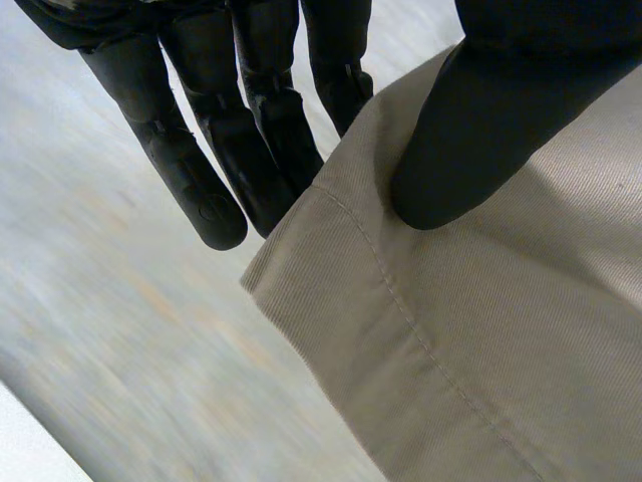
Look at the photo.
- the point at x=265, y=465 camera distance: 0.539 meters
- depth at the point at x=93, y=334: 0.561 meters
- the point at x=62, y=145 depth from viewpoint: 0.604 meters
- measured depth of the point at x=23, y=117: 0.609 meters
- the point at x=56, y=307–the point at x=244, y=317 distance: 0.273 meters
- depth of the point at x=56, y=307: 0.566 meters
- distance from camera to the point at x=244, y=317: 0.569 meters
